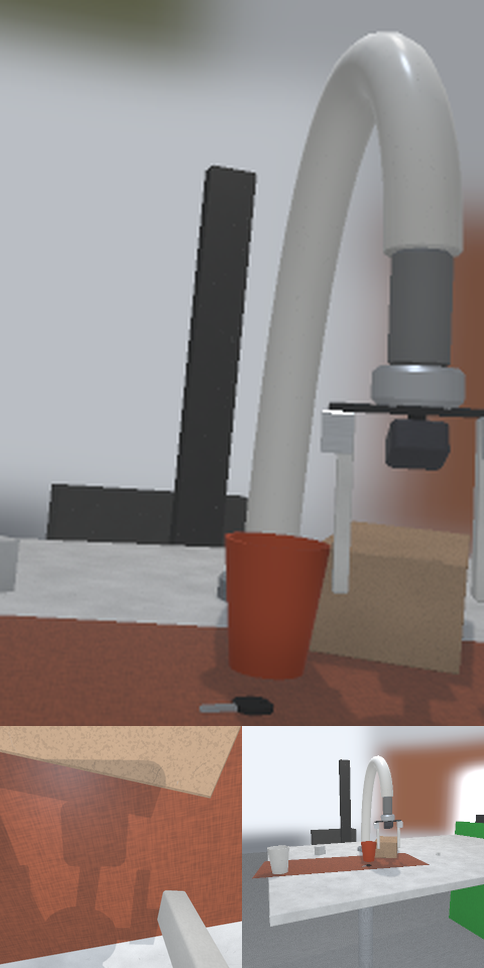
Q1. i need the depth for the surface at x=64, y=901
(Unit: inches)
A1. 7

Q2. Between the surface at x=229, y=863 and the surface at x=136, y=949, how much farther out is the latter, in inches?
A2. 1

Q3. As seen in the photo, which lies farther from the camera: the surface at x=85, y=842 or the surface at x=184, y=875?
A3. surface at x=184, y=875

